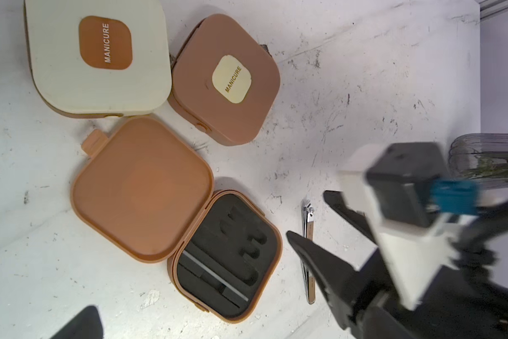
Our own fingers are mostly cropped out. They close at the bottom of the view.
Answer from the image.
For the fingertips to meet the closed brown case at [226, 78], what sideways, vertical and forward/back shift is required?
Left by 0.010 m / up by 0.030 m / forward by 0.232 m.
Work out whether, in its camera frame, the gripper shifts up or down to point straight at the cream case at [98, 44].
Up.
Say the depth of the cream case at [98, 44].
~0.231 m.
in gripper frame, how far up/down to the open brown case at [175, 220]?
Down by 0.081 m.
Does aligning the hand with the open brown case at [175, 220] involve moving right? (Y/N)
N.
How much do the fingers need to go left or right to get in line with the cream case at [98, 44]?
Left by 0.113 m.
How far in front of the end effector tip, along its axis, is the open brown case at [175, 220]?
~0.157 m.
